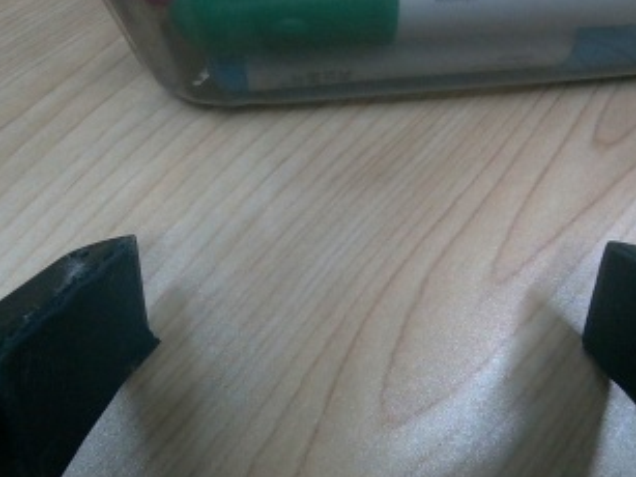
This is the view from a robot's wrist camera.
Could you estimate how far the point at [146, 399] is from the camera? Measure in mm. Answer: 93
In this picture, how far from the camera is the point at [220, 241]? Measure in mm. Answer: 108
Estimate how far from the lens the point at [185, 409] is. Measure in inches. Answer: 3.6
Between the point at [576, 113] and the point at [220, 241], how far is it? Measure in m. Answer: 0.104
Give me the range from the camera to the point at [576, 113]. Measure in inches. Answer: 4.9
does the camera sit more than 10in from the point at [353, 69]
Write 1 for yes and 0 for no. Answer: 0
